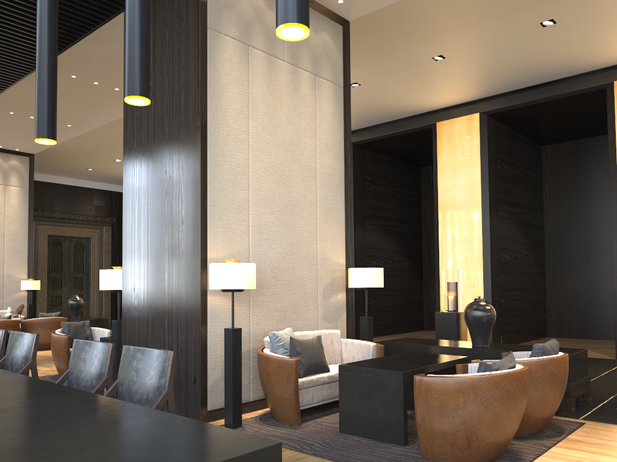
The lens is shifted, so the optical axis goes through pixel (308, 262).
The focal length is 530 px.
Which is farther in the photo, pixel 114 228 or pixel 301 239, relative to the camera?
pixel 114 228

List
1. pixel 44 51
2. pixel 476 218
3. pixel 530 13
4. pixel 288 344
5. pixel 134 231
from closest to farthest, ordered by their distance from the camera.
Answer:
pixel 44 51
pixel 288 344
pixel 134 231
pixel 530 13
pixel 476 218

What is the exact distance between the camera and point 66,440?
1.50m

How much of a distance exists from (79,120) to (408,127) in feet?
20.1

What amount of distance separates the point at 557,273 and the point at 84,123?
991cm

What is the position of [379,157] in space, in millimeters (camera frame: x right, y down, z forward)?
(1622, -2381, 12115)

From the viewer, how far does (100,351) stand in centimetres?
306

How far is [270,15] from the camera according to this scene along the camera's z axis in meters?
5.21

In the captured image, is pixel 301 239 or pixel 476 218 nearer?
pixel 301 239

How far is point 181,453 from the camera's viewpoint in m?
1.37

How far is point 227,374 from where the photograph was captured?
14.1ft

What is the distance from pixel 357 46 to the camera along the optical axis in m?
7.26

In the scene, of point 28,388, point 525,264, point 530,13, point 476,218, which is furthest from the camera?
point 525,264

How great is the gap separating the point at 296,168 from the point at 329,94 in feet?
3.46

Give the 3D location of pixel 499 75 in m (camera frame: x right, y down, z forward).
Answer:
(2.98, -2.92, 8.32)

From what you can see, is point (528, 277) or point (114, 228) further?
point (114, 228)

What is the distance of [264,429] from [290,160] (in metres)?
2.61

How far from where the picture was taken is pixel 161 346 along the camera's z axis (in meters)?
4.79

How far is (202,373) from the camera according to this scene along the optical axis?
442cm

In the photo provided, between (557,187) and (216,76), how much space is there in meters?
9.01

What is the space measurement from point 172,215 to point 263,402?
6.25 ft

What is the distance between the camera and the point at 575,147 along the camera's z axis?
11100 millimetres

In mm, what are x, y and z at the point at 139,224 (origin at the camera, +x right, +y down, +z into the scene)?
(-1613, -368, 5090)
